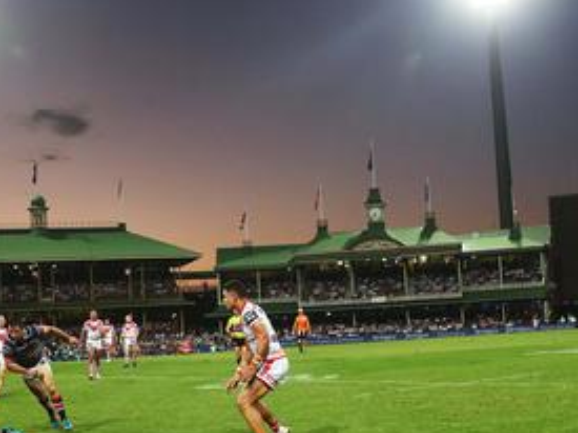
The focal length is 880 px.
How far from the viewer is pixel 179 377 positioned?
30.4 meters

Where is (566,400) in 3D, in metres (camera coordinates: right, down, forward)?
(4.80, 3.18, 15.62)

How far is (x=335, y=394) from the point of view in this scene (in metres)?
20.2

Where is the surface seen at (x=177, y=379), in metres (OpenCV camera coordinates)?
(-3.71, 5.38, 29.23)

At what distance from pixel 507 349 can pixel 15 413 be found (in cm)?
2205

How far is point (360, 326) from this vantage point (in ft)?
265

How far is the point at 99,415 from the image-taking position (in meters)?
18.5

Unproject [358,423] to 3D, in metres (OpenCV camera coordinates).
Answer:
(1.11, 3.34, 14.44)

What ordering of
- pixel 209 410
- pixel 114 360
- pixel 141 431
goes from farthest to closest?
pixel 114 360 → pixel 209 410 → pixel 141 431

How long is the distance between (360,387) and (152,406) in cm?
515

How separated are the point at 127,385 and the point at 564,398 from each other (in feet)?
50.5

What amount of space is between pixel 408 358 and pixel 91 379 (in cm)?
1248

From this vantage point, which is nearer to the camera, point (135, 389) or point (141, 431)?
point (141, 431)

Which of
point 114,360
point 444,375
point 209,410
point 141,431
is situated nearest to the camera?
point 141,431

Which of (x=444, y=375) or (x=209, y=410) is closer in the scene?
(x=209, y=410)

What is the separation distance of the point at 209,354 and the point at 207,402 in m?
38.2

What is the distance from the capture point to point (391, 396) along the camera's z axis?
18.9 meters

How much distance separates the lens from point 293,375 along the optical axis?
27.9m

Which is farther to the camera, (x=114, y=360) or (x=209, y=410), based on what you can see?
(x=114, y=360)

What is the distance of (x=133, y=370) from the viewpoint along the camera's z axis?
122 ft

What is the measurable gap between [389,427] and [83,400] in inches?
454

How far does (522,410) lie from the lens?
47.8ft

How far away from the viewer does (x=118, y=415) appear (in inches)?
717
